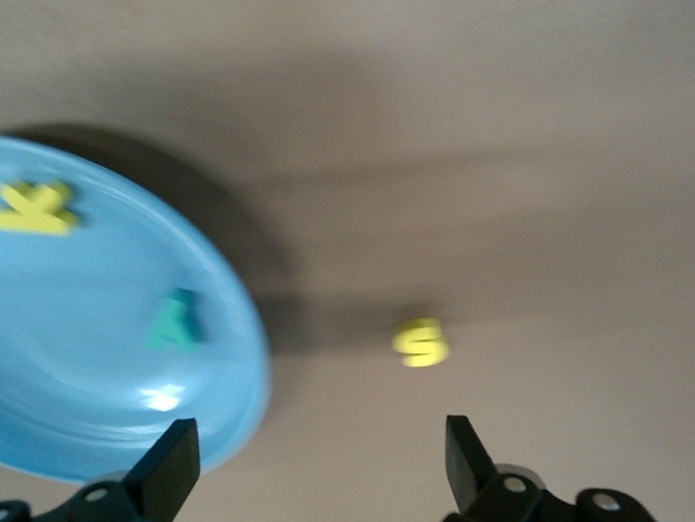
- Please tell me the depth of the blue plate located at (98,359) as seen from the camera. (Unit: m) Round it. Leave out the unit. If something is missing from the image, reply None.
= 0.23
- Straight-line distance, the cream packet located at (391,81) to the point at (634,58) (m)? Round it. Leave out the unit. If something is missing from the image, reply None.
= None
